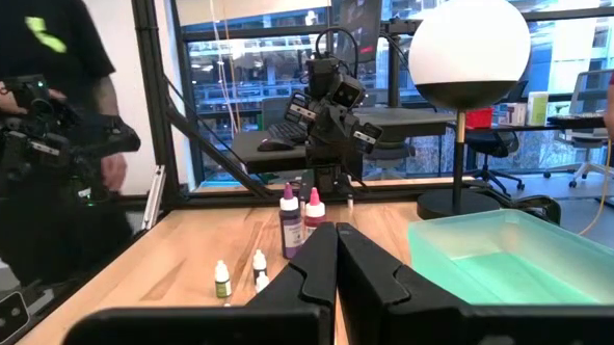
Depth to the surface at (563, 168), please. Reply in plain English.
Its depth is about 12.0 feet.
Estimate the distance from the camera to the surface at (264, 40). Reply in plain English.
Estimated at 11.8 feet.
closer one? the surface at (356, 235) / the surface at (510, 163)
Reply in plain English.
The surface at (356, 235) sits closer.
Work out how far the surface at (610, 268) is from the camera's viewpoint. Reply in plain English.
Around 1.3 feet.
